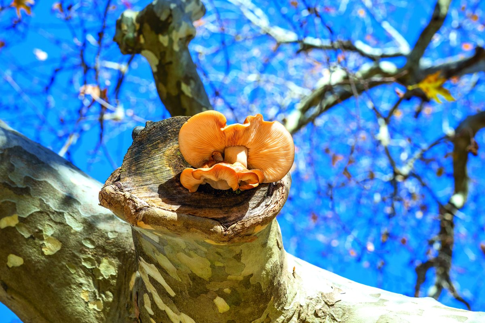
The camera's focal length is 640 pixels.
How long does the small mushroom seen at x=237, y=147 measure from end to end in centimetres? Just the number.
11.4
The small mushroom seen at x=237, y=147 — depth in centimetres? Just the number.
62.8
